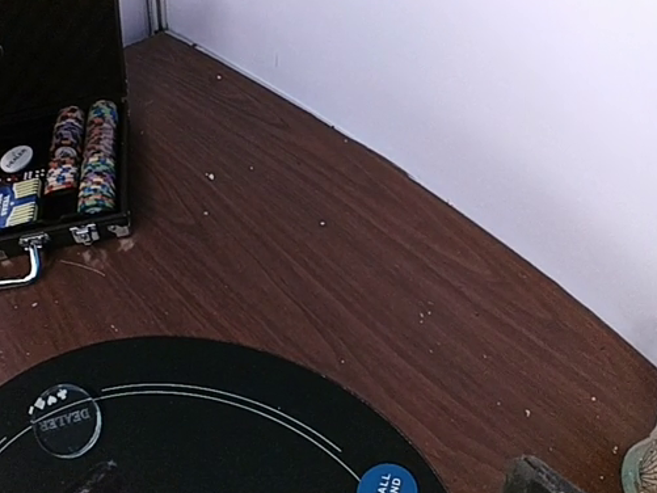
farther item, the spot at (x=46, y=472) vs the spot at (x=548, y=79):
spot at (x=548, y=79)
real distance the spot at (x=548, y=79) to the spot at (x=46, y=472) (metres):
0.554
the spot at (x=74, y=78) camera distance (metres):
0.478
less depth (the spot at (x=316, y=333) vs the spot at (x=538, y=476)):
spot at (x=538, y=476)
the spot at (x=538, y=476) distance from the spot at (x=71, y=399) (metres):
0.355
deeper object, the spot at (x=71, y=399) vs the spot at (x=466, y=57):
spot at (x=466, y=57)
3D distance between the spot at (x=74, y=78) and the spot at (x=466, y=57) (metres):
0.469
